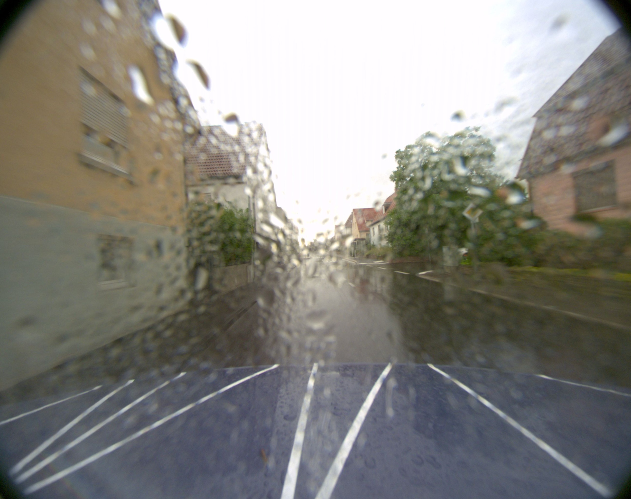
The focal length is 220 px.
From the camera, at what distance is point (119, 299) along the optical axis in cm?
380

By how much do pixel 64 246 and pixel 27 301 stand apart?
29.9 inches

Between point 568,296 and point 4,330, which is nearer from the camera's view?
point 4,330

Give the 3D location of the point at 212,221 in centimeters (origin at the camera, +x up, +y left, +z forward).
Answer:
(102, 354, 752)

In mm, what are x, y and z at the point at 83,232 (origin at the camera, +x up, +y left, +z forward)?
(287, 3425, 3249)

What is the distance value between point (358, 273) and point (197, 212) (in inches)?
384

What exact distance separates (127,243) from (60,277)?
117 cm

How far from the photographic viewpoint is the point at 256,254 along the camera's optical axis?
1179 centimetres

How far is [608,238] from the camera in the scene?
5555 mm

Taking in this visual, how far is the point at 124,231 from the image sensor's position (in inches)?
156

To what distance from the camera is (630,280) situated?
18.3 feet

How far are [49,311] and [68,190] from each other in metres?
1.66

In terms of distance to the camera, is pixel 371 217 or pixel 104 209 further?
pixel 371 217

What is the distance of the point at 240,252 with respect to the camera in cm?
948

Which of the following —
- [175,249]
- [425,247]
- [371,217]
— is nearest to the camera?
[175,249]

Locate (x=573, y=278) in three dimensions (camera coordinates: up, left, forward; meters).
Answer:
(-0.74, -7.15, 6.17)

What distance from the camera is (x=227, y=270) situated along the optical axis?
326 inches

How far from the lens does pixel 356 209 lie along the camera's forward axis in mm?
46549

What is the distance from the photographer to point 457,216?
17950 millimetres

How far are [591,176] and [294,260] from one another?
29.0 m

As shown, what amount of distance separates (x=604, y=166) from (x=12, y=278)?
13.2 metres

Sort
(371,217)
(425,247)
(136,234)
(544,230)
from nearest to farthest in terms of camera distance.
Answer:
(136,234) < (544,230) < (425,247) < (371,217)

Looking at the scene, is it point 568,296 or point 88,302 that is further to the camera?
point 568,296
